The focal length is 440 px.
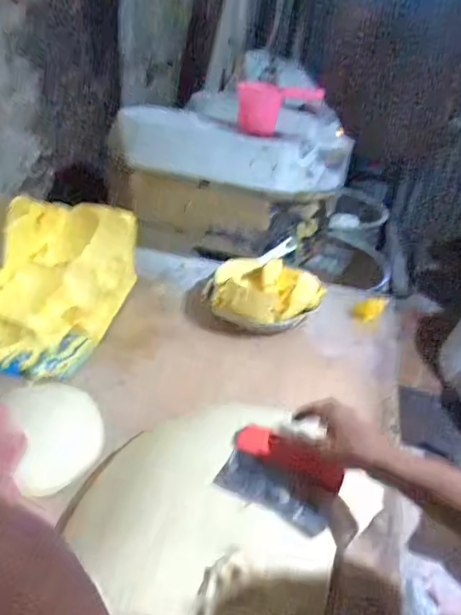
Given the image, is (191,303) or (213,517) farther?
(191,303)

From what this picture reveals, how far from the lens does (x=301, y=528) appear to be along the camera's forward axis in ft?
1.525

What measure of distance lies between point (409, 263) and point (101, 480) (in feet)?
6.508

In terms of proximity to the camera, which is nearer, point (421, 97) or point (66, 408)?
point (66, 408)

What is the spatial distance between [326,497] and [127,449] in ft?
0.996

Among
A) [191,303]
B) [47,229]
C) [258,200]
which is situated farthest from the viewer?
[258,200]

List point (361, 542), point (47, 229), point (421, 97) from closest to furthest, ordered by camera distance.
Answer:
point (361, 542)
point (47, 229)
point (421, 97)

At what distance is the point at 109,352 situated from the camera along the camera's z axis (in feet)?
2.660

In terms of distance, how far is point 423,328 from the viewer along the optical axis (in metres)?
2.336

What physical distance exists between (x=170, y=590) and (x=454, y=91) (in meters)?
1.739

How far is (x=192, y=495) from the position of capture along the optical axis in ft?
2.064

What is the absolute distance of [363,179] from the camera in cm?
192.4

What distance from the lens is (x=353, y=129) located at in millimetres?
1667

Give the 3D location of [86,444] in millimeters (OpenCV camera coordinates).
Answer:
(-201, 194, 615)

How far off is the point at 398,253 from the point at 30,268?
1.740 metres

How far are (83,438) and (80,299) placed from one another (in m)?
0.348

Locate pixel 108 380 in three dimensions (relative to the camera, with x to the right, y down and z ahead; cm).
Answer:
(-22.0, 13.4, 79.8)

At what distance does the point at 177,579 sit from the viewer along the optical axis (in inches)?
22.16

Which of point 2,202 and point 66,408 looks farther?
point 2,202

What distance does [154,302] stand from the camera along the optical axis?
1.035m

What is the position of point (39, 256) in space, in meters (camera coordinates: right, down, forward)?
(-0.369, -0.096, 0.884)

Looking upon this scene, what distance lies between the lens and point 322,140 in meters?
1.650

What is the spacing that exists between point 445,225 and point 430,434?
1007 millimetres
